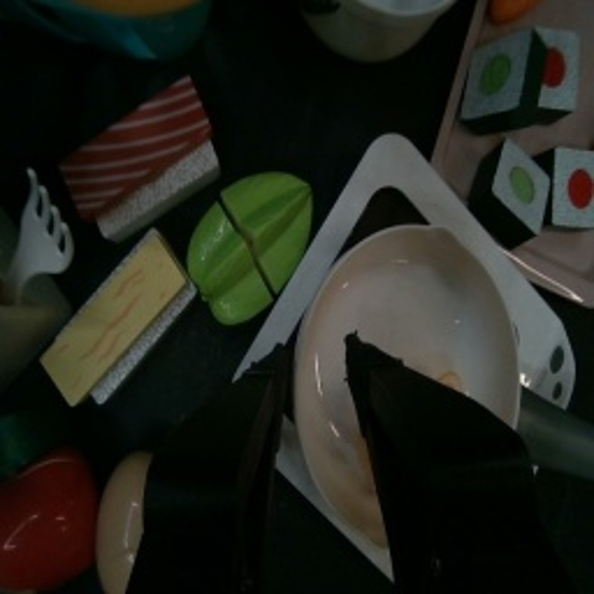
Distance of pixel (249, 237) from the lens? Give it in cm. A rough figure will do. 22
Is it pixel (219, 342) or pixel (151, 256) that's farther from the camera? pixel (219, 342)
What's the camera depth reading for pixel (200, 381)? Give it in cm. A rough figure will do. 24
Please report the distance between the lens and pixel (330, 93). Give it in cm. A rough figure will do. 27
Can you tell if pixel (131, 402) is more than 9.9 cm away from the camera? Yes
